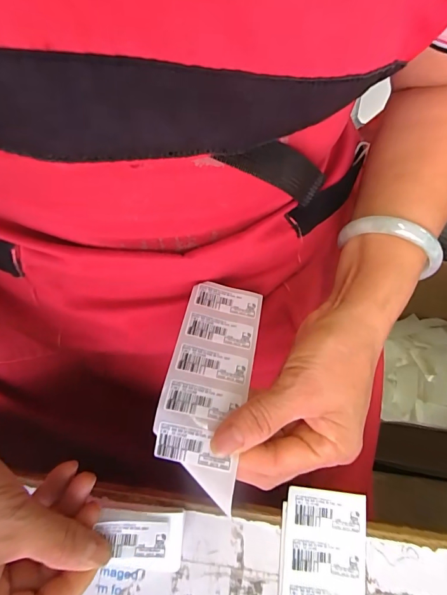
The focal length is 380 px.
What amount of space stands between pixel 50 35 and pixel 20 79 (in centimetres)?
2.0

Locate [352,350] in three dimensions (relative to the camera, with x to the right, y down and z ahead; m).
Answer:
(0.073, 0.030, 0.215)

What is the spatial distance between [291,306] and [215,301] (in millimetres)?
78

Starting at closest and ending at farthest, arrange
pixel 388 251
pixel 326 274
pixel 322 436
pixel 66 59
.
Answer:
pixel 66 59, pixel 322 436, pixel 388 251, pixel 326 274

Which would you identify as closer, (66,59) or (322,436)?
(66,59)

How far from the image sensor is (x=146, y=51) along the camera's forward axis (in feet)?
0.51

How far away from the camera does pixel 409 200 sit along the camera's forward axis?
0.26m

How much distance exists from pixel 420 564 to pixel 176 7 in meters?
0.34

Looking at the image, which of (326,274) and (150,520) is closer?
(150,520)

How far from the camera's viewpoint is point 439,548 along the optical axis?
9.88 inches

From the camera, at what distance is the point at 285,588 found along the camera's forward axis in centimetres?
24.1

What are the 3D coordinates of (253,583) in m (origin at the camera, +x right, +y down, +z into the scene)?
(0.019, 0.186, 0.248)

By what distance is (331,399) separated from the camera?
0.21 meters

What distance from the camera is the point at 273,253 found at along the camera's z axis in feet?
0.95

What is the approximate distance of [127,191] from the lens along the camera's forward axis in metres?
0.22

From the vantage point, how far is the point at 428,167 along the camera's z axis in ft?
0.85

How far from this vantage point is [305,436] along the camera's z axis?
223mm

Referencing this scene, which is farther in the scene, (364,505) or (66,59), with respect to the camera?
(364,505)

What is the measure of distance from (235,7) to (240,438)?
0.20 metres

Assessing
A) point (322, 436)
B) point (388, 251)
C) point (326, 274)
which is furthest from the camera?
point (326, 274)

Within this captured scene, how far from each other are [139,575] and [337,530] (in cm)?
13.3

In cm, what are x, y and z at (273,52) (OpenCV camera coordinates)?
(2.1, -10.4, 16.2)

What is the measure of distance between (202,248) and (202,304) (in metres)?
0.04
